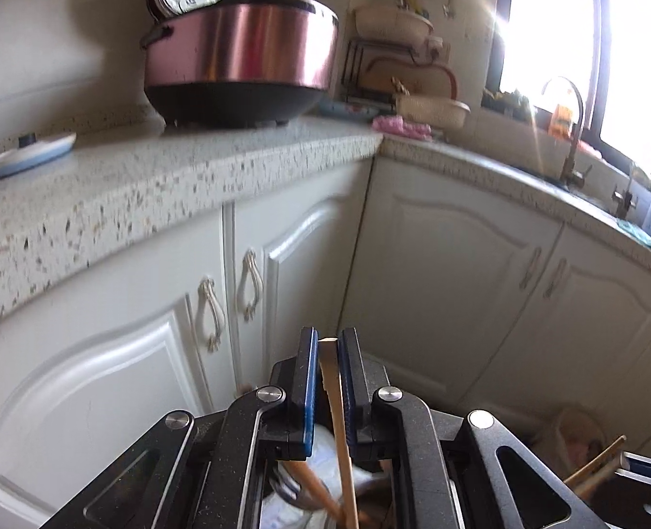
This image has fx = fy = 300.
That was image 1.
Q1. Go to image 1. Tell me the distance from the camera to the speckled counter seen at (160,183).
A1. 181 mm

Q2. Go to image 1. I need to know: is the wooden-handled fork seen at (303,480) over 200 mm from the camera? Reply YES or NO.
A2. NO

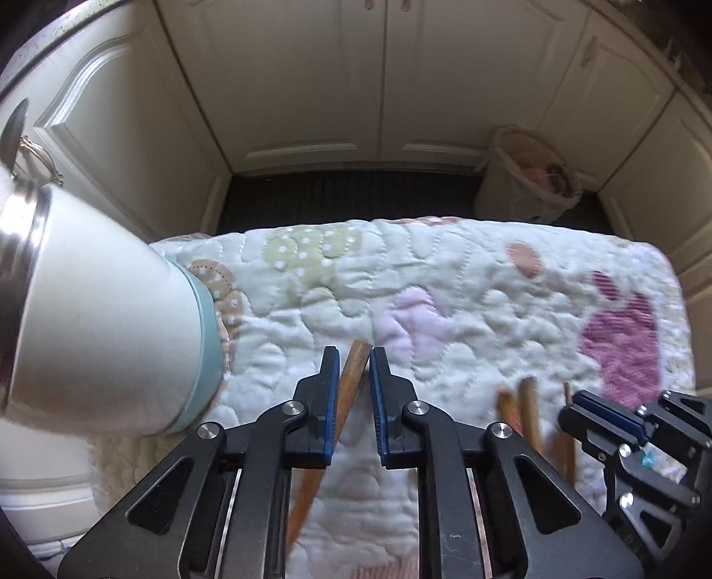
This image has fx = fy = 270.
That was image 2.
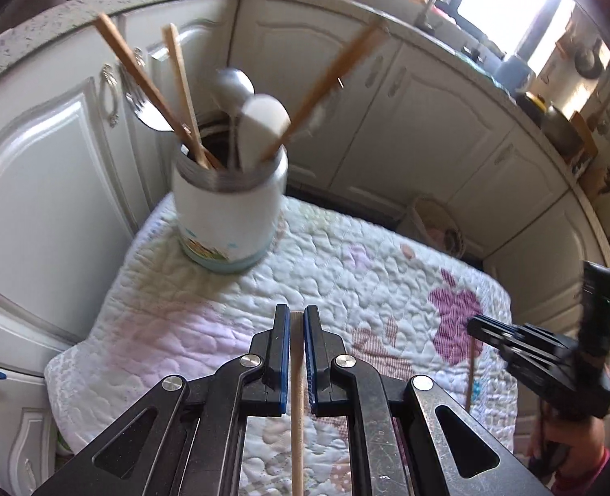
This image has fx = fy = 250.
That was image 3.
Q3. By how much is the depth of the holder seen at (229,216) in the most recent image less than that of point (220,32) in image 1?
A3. 110 mm

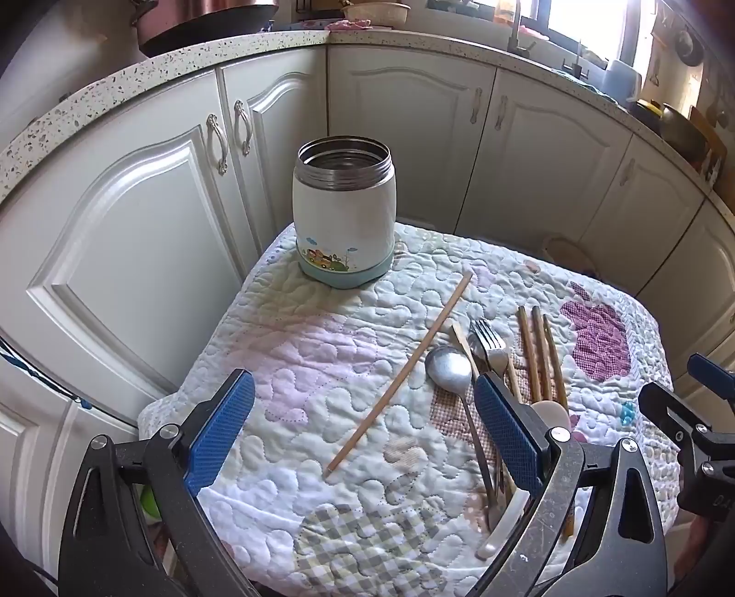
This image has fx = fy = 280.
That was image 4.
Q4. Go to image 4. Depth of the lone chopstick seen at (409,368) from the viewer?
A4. 235 mm

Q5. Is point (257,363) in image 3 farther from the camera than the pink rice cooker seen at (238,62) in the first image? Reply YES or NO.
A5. NO

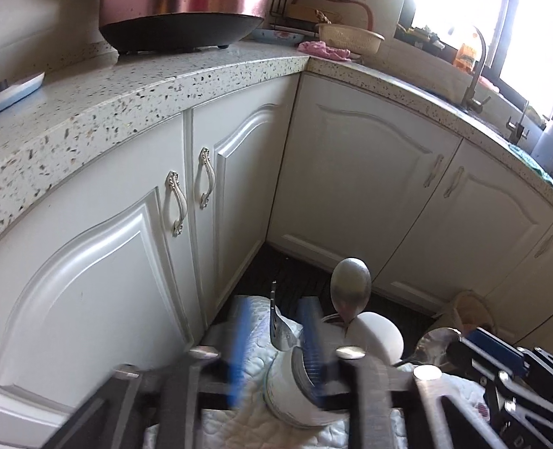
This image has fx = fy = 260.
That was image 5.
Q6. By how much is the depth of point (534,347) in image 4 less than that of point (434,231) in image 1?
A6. 391 mm

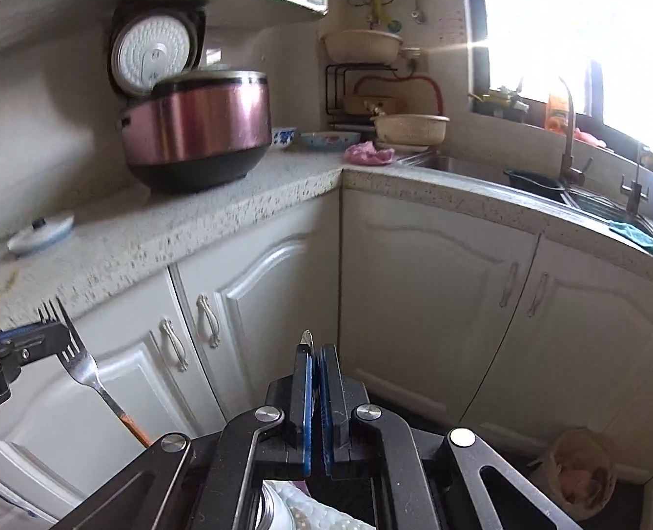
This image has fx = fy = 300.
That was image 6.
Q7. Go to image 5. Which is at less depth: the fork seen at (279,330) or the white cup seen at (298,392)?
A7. the fork

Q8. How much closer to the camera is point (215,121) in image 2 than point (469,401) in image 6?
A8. 173 mm

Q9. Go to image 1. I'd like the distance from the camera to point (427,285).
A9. 707 mm

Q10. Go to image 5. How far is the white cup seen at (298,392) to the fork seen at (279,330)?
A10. 87 mm

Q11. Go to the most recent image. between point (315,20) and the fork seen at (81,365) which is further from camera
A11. point (315,20)

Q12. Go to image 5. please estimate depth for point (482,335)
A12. 136 mm

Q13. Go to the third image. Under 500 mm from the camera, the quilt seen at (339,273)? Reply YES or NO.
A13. YES

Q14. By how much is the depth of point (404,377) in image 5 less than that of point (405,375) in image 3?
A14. 175 mm

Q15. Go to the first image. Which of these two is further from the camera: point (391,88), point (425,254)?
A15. point (391,88)

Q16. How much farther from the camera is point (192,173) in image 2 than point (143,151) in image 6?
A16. 101 mm

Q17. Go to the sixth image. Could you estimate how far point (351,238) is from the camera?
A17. 741 mm

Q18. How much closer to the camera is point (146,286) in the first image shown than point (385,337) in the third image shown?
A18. 34 mm

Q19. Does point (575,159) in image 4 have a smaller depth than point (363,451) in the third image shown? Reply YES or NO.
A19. NO

